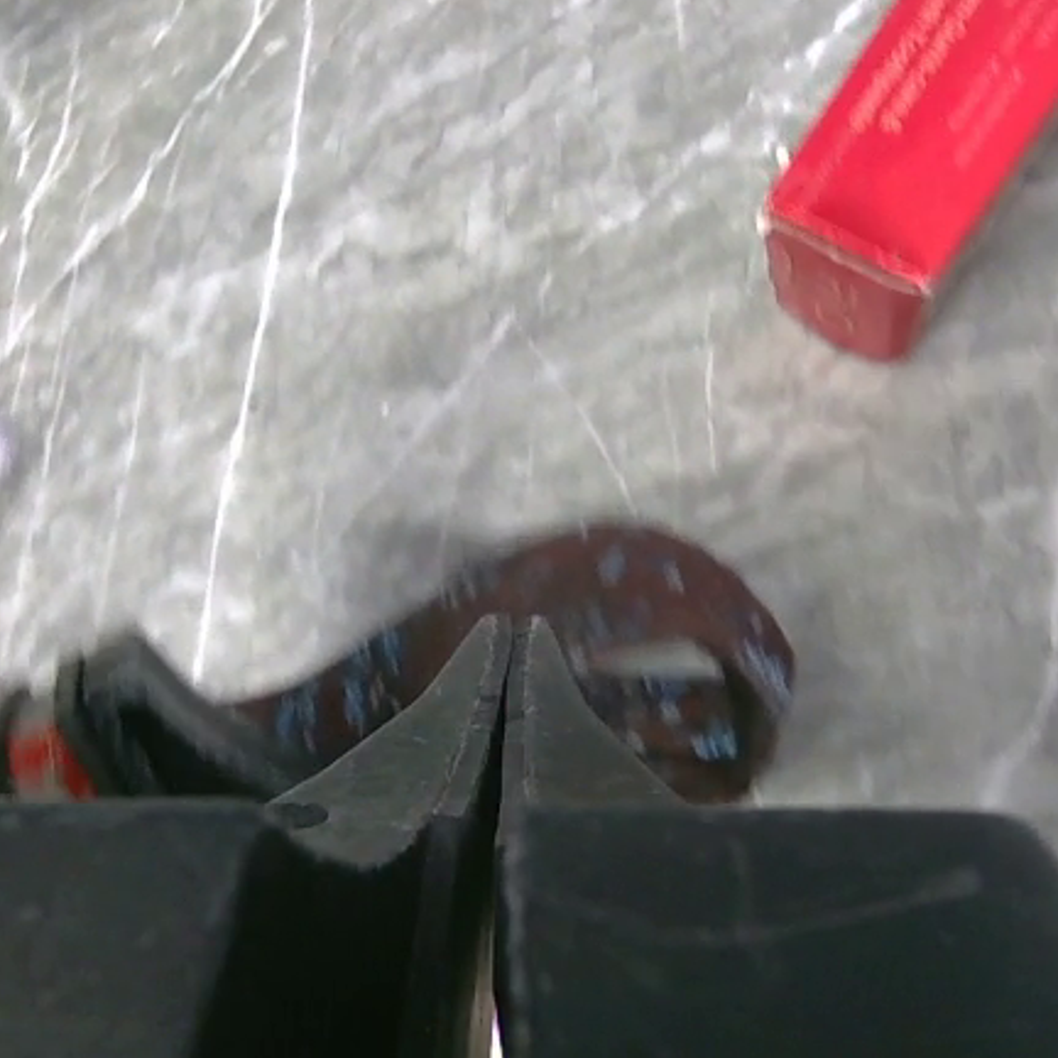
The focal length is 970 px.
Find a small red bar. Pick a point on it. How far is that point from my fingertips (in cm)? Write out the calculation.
Where the fingertips would meet: pixel (513, 643), depth: about 14.9 cm
Small red bar: pixel (995, 28), depth: about 19.4 cm
Forward = object depth - fingertip depth = 19.4 - 14.9 = 4.5 cm
Right of the fingertips: about 9.6 cm
Down from the fingertips: about -11.9 cm
Straight-line distance = sqrt(forward^2 + right^2 + down^2) = sqrt(4.5^2 + 9.6^2 + (-11.9)^2) = 15.9 cm
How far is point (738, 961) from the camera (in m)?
0.03
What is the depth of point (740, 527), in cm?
24.3
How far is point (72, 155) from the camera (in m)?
0.34
